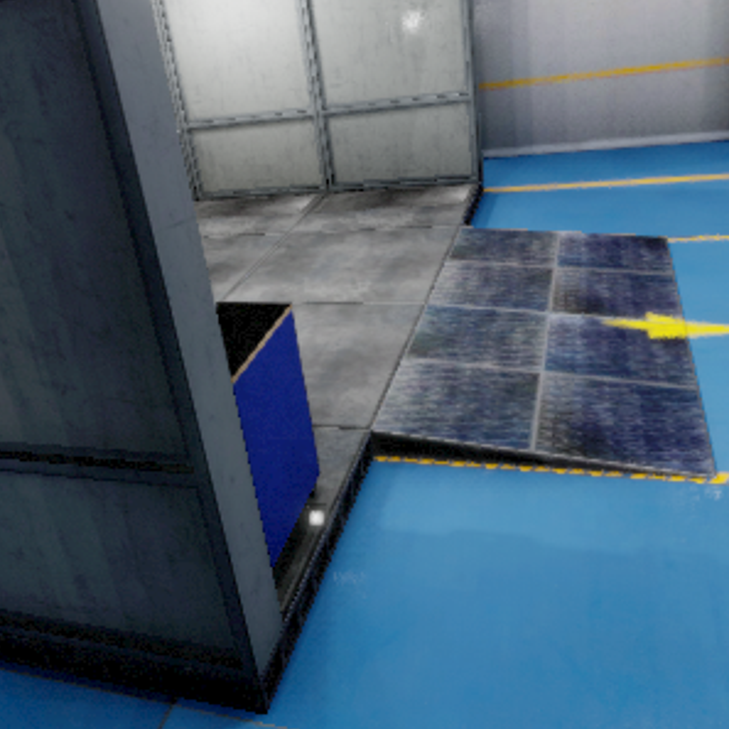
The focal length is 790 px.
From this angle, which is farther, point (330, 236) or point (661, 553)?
point (330, 236)

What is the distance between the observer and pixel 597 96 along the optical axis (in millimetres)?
11005

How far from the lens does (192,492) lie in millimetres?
3133

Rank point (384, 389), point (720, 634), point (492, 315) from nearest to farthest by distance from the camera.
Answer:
point (720, 634) → point (384, 389) → point (492, 315)

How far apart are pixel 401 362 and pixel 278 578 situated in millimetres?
2328

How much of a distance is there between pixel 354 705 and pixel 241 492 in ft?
3.69

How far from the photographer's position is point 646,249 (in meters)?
7.80

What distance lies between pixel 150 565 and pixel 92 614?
0.55 meters

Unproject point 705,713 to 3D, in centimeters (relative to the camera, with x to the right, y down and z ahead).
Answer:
(135, 139, 346)

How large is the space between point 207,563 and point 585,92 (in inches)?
382

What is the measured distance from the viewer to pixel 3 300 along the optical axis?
9.54 ft

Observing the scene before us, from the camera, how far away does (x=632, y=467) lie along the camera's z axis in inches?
191

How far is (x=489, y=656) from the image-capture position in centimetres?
378

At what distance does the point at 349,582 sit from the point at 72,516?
5.12ft

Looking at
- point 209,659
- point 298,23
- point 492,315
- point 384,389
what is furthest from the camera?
point 298,23

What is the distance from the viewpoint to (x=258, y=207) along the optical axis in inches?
403

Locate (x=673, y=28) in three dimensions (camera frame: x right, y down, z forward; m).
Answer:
(3.95, -4.39, 10.39)

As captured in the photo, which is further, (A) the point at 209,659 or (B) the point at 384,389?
(B) the point at 384,389

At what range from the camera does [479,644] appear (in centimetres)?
385

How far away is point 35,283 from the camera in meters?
2.83

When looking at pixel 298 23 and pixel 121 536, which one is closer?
pixel 121 536

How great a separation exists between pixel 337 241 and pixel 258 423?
5.17 metres

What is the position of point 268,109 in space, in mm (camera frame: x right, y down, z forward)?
(-1309, -3420, 10174)
